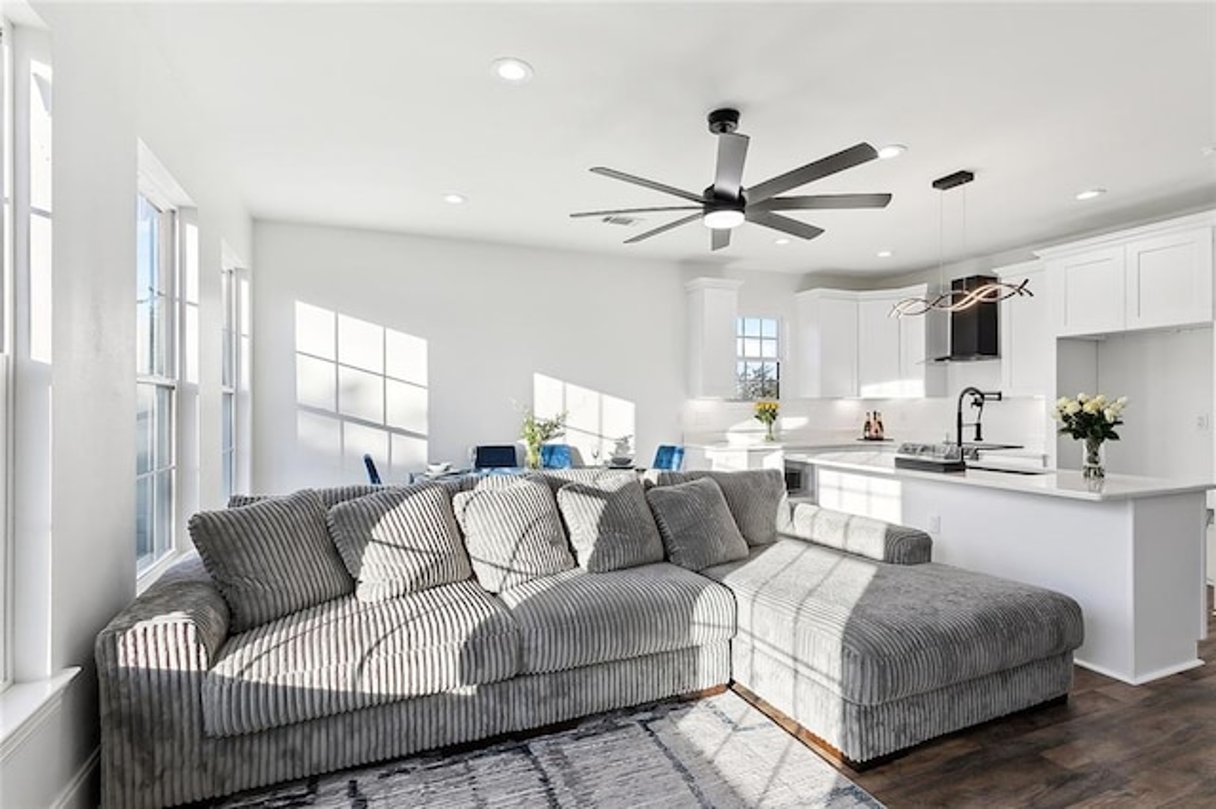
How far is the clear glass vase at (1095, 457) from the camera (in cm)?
341.0
